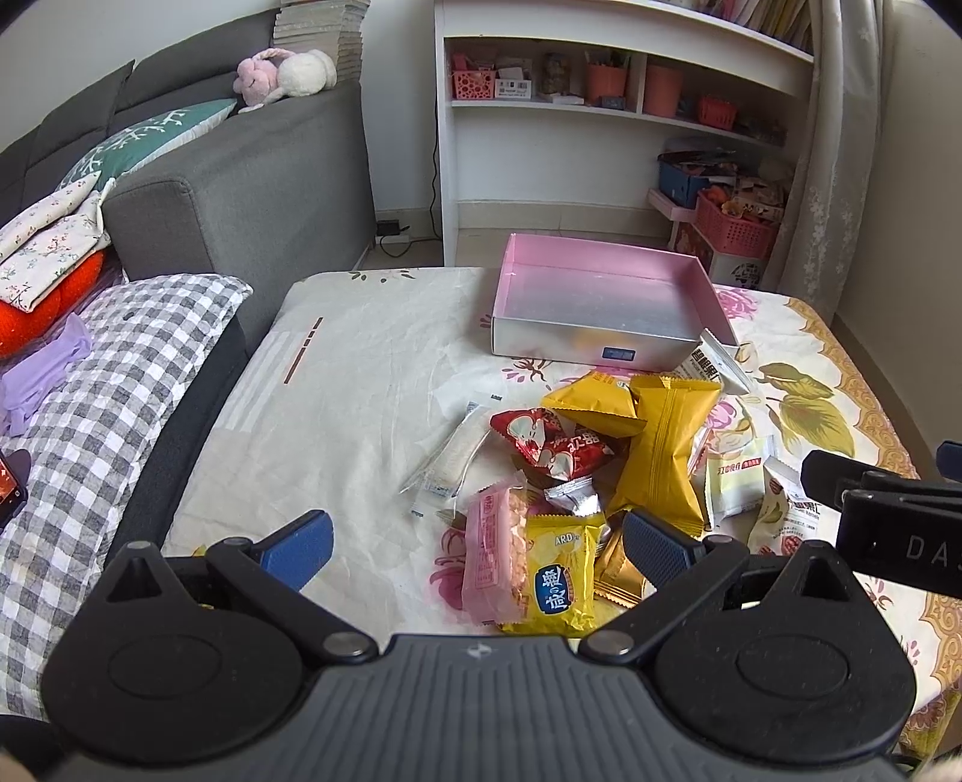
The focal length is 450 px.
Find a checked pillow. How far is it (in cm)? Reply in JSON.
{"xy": [102, 373], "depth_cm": 32.6}
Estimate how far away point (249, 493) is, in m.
0.335
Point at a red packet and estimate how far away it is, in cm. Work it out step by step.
Position in the image: (550, 442)
Opposite edges: (491, 417), (598, 467)
Size in the image = sqrt((598 - 491)^2 + (467 - 417)^2) = 118 px
True size ≈ 9.1 cm
Depth = focal length * true size / size in the image = 450 * 9.1 / 118 = 34.7 cm
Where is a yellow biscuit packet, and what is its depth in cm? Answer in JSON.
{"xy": [562, 577], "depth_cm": 26.6}
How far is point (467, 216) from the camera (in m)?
1.335
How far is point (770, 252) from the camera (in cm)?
95.2
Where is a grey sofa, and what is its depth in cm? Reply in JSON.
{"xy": [252, 174], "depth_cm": 53.5}
